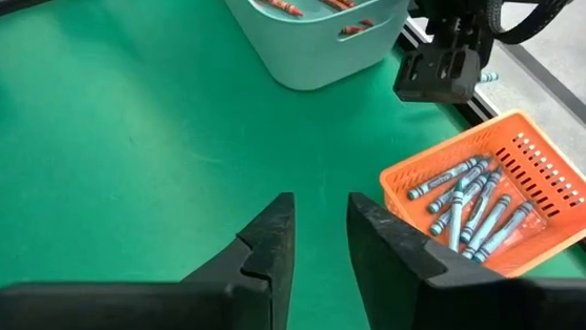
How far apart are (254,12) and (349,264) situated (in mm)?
240

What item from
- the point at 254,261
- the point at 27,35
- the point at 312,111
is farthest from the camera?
the point at 27,35

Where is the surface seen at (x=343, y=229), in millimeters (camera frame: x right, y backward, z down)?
(46, -318, 59)

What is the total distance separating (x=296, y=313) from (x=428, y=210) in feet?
0.494

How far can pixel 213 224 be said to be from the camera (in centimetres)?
32.2

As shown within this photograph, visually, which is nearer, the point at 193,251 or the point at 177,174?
the point at 193,251

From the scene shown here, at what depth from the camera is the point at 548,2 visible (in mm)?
200

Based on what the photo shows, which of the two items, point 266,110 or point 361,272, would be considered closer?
point 361,272

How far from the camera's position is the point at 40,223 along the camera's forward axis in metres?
0.325

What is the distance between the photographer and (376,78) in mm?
393

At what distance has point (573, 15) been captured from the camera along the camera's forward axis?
1.596m

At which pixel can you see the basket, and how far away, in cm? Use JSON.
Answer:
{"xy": [498, 199], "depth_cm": 32.2}

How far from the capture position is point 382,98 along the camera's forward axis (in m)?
0.381

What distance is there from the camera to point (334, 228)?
0.319m

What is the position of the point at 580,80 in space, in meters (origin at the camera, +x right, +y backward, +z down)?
(1.216, -1.419, -0.358)

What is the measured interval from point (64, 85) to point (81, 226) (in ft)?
0.597

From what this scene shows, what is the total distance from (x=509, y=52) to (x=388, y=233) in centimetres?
177.8

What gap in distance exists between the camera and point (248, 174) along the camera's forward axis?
343 millimetres
